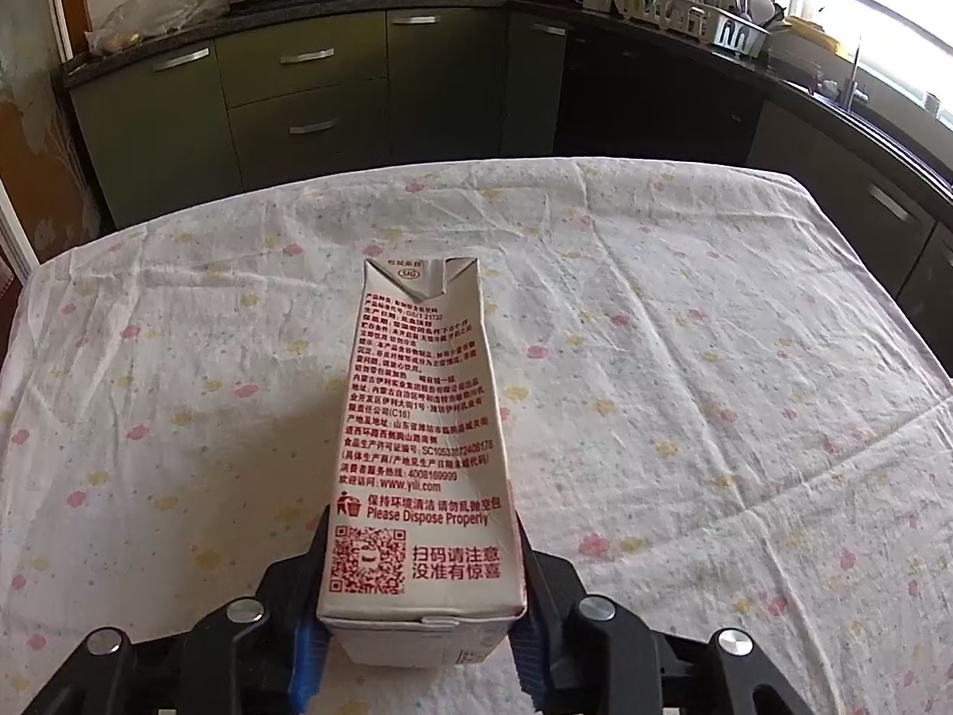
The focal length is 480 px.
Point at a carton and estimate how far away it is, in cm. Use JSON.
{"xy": [423, 578], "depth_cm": 8.3}
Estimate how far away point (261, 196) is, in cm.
23.2
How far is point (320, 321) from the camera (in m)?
0.202
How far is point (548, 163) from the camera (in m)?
0.255
